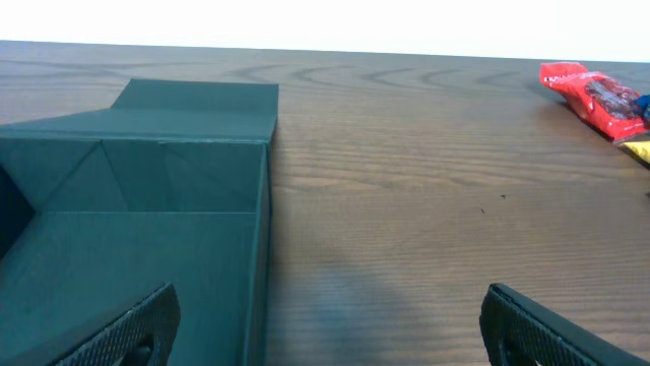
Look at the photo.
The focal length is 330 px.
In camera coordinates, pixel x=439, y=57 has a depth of 62 centimetres.
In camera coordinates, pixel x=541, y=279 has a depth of 27 centimetres.
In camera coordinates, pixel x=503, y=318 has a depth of 8 centimetres.
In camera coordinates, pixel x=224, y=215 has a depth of 29 centimetres.
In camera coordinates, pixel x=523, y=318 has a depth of 8 centimetres.
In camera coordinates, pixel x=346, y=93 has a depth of 48 centimetres.
